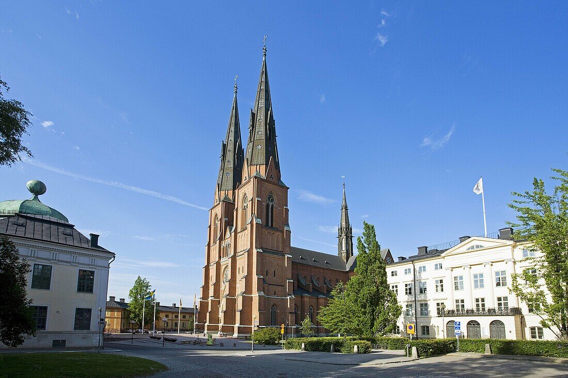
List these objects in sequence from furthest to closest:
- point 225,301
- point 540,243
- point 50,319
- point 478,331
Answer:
1. point 225,301
2. point 478,331
3. point 50,319
4. point 540,243

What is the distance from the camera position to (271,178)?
7162cm

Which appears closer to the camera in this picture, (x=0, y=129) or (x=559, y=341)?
(x=0, y=129)

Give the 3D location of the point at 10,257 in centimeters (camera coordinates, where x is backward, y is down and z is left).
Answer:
(-2092, 354, 1423)

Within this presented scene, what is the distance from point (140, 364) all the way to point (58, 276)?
62.4 ft

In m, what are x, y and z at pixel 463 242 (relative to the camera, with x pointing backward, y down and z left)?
(-46.75, 6.23, -20.89)

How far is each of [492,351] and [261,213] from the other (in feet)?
138

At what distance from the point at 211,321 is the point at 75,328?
108 feet

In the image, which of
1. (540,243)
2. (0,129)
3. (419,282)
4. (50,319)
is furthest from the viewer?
(419,282)

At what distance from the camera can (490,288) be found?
142 ft

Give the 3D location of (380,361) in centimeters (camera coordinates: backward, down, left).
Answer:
(-2662, 1144, -640)

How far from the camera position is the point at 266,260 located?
65438 mm

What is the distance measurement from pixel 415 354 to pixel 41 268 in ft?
104

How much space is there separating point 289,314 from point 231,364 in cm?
4071

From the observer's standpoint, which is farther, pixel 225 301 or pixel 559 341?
pixel 225 301

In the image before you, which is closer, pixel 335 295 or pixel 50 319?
pixel 50 319

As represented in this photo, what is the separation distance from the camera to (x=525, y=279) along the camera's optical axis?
28.2 meters

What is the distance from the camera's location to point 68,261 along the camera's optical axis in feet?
121

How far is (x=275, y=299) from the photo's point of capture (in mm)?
63719

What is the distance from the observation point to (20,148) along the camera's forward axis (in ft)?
55.7

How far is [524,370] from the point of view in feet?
72.4

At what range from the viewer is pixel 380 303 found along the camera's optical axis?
1601 inches

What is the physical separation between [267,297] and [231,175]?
27.2m
